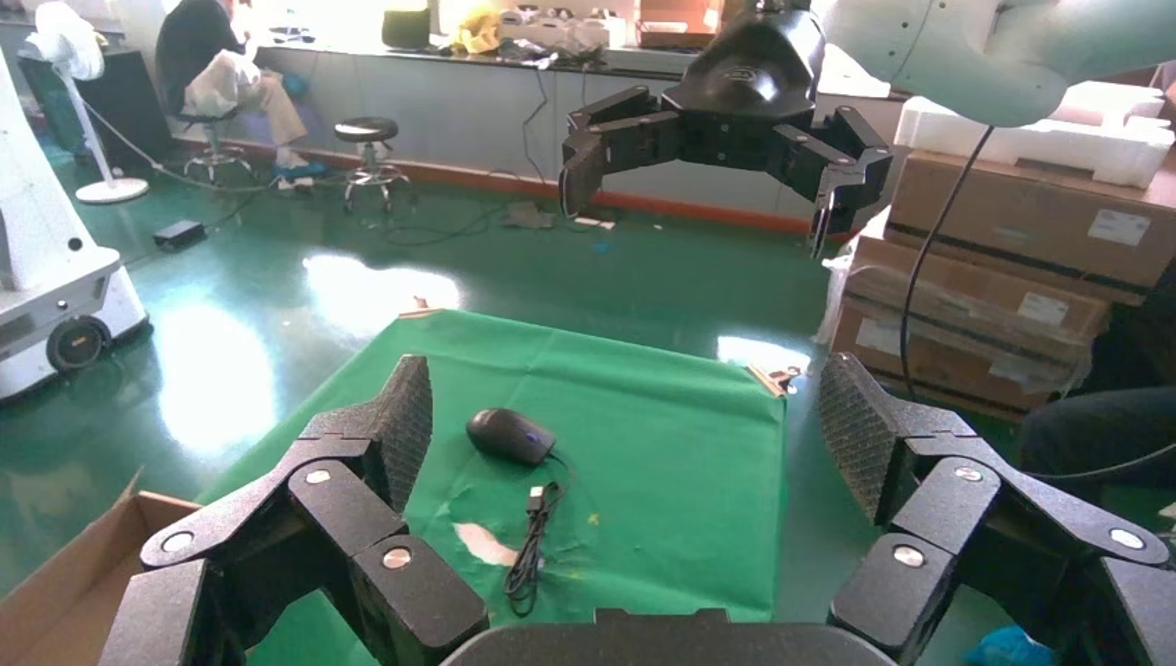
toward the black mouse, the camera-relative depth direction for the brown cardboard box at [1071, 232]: closer
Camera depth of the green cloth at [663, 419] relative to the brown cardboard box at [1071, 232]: closer.
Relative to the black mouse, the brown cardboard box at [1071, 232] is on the right in the image.
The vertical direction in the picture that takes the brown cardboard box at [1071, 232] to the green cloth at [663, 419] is down.
